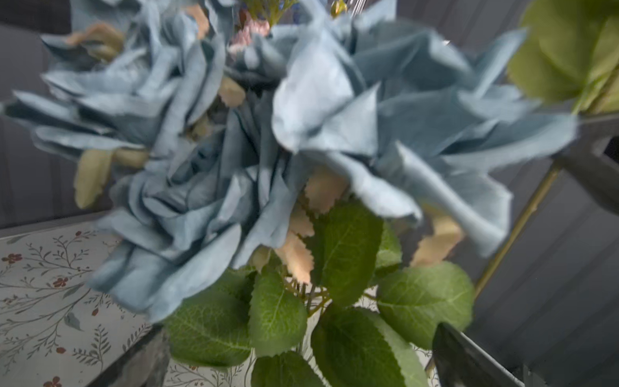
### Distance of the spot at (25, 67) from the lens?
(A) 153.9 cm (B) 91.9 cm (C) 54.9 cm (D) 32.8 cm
D

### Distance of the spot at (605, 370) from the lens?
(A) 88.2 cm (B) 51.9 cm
B

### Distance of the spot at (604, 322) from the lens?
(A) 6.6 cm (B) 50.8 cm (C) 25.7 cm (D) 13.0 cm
B

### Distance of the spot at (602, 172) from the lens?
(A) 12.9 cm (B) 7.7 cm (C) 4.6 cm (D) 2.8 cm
A

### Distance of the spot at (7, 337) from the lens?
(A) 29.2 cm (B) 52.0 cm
A

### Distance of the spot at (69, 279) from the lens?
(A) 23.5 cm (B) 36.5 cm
B

